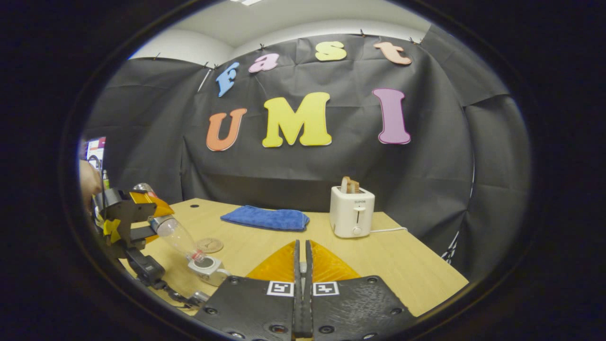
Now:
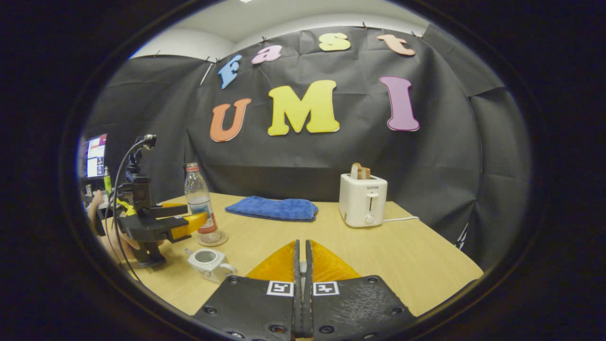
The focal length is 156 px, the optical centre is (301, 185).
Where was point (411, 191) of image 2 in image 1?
[401, 202]
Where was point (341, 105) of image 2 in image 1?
[334, 118]
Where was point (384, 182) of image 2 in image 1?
[372, 196]
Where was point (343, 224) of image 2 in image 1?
[332, 234]
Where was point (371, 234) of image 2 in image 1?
[359, 244]
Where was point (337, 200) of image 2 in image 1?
[328, 210]
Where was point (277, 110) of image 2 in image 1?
[271, 122]
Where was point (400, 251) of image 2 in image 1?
[384, 261]
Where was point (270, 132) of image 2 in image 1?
[264, 144]
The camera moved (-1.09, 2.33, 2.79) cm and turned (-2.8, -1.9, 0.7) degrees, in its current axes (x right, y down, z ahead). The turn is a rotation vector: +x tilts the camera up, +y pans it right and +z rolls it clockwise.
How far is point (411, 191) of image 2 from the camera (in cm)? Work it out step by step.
Match in image 1: (401, 202)
Lens distortion: too large to triangulate
Depth by eye ≈ 60.6 cm
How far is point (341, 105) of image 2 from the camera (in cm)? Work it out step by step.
Match in image 1: (334, 118)
Lens distortion: too large to triangulate
Depth by eye ≈ 61.8 cm
